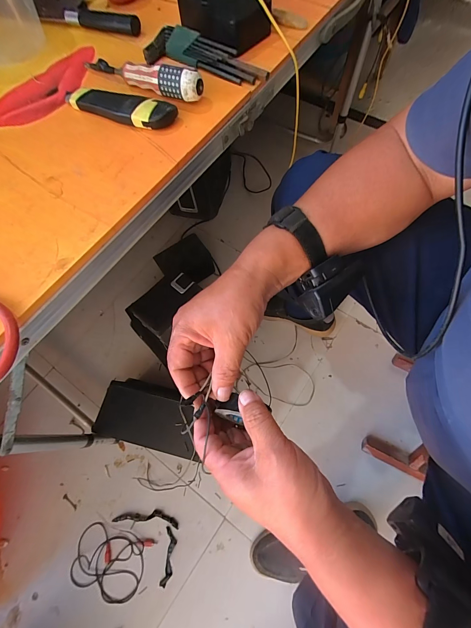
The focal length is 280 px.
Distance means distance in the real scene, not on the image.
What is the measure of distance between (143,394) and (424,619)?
56.1 cm

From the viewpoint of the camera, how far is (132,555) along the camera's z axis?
0.623 m

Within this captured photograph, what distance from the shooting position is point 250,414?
0.240 metres

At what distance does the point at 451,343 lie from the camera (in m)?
0.242

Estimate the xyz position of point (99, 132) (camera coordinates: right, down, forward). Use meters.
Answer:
(-0.169, -0.225, 0.348)

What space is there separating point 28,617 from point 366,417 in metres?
0.850

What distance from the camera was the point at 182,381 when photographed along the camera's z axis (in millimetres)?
263

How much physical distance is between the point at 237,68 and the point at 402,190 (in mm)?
280

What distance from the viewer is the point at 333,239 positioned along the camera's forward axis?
273 millimetres

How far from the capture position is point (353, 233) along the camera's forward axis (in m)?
0.277

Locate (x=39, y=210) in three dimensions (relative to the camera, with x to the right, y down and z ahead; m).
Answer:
(-0.213, -0.112, 0.305)

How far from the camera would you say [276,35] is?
390mm

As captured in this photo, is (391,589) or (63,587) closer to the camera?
(391,589)

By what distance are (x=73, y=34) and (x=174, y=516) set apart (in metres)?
0.923

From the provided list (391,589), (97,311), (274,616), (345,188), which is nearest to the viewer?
(391,589)

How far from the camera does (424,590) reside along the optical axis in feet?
0.601

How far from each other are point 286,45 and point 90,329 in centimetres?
77.9

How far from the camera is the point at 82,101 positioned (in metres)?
0.352

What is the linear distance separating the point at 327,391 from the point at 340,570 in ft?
1.868

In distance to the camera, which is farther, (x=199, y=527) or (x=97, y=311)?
(x=97, y=311)

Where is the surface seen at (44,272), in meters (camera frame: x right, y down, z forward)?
(-0.186, -0.041, 0.274)

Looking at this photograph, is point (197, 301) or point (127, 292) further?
point (127, 292)

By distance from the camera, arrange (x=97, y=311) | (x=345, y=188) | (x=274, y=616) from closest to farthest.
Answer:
(x=345, y=188)
(x=274, y=616)
(x=97, y=311)
